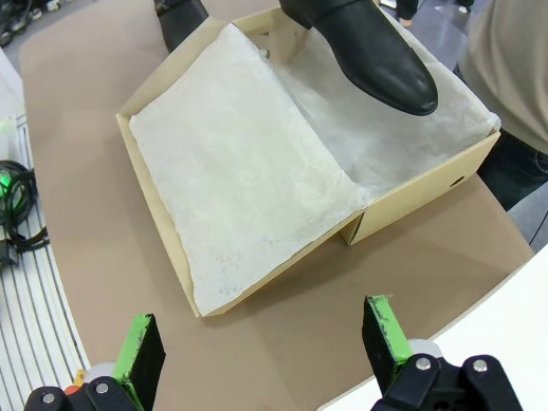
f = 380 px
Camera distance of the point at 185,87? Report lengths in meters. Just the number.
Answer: 0.518
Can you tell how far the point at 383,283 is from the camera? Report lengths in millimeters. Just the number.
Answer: 452
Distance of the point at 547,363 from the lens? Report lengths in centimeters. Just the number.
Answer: 30.8
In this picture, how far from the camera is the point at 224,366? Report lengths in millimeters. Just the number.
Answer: 415
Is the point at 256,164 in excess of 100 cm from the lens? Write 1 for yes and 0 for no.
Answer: 0
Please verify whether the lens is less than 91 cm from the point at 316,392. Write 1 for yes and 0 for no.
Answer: 1
